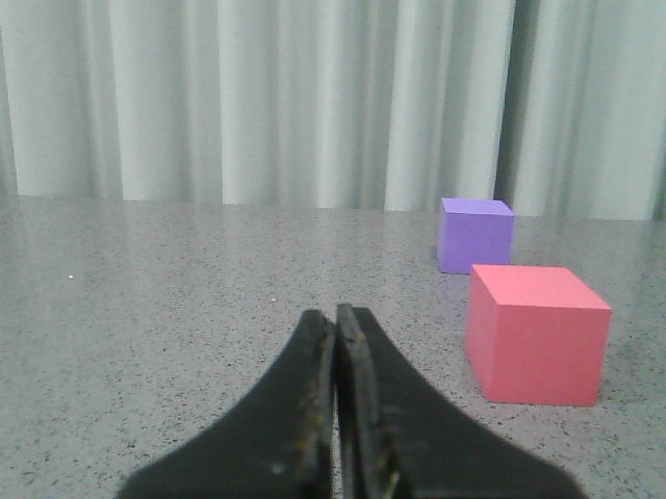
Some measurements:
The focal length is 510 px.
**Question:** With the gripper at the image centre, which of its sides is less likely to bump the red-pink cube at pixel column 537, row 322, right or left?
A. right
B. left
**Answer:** B

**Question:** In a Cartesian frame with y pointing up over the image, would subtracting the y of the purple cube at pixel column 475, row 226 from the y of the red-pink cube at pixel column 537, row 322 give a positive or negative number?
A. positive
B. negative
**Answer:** B

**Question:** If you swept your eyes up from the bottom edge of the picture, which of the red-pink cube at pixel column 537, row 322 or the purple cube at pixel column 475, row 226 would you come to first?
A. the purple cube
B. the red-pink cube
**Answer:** B

